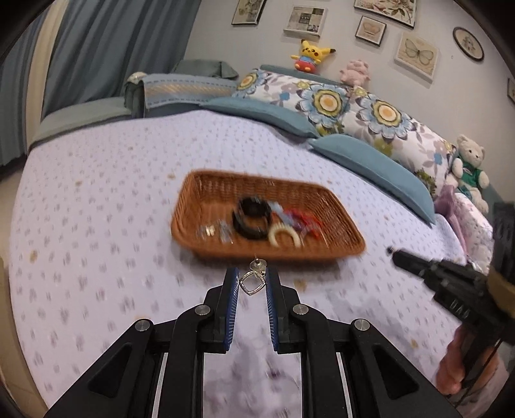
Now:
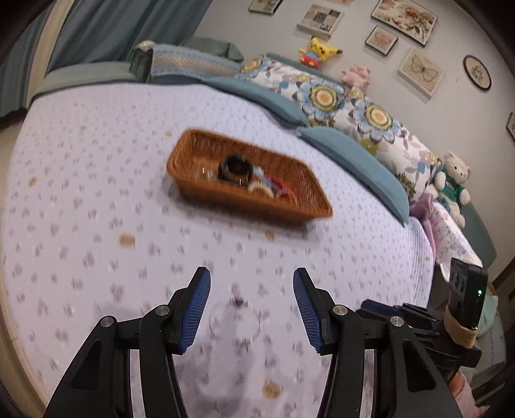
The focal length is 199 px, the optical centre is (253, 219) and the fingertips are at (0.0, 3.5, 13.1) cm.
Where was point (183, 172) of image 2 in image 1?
[192, 232]
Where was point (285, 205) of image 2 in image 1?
[314, 251]
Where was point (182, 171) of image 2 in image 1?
[191, 232]
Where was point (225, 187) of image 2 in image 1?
[243, 248]
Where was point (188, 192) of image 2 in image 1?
[202, 255]
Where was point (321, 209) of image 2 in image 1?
[352, 243]
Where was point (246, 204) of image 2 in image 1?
[269, 258]
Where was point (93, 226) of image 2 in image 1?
[104, 310]
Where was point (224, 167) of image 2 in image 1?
[238, 211]
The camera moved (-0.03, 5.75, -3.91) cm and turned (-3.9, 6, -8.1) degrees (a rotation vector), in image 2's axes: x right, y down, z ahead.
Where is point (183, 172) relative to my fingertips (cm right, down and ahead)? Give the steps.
In image 1: (192, 232)
Lens distortion: too large to triangulate
Estimated depth ≈ 31.1 cm
Right of the camera ≈ -11.6 cm
Down from the camera ≈ -8.0 cm
From the fingertips = (right, down, depth) - fingertips = (-11.6, -8.0, 31.1) - (0.0, 3.5, 13.1) = (-11.6, -11.5, 18.0) cm
Between the fingers? no
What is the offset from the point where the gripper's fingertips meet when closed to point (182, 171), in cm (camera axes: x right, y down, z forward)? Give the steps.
In image 1: (191, 232)
Lens distortion: too large to triangulate
Estimated depth ≈ 30.6 cm
Right of the camera ≈ -11.6 cm
Down from the camera ≈ -8.0 cm
From the fingertips = (right, down, depth) - fingertips = (-11.6, -8.0, 30.6) - (0.0, 3.5, 13.1) = (-11.6, -11.5, 17.5) cm
Between the fingers? no
